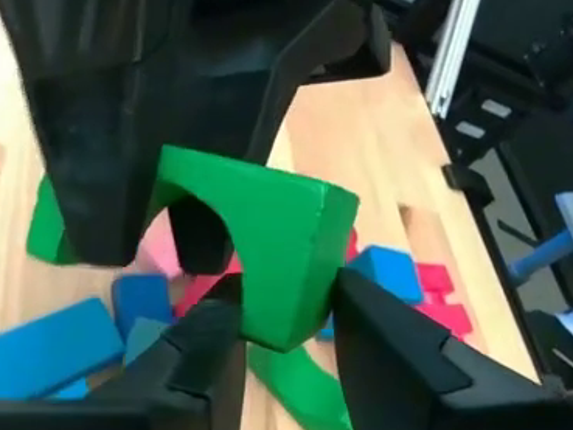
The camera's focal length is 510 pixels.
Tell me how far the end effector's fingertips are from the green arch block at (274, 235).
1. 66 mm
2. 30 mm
2
